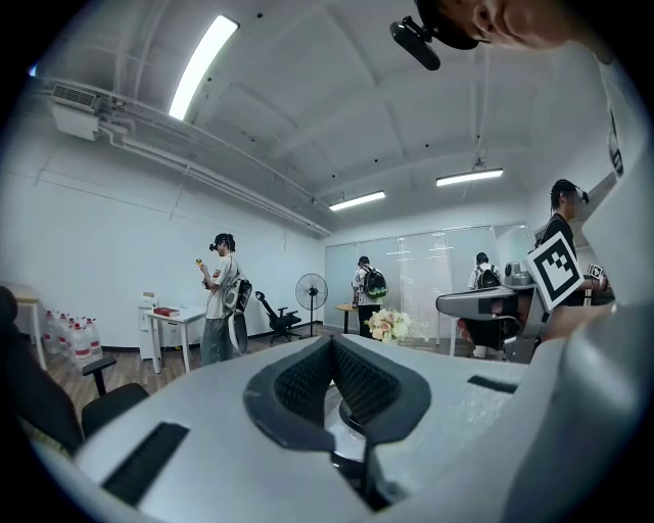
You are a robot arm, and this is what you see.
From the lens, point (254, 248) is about 310.8 centimeters away.
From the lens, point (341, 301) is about 420.6 centimeters away.
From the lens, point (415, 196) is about 356.3 centimeters away.
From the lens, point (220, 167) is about 238.4 centimeters away.
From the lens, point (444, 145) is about 218.4 centimeters away.
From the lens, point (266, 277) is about 325.5 centimeters away.
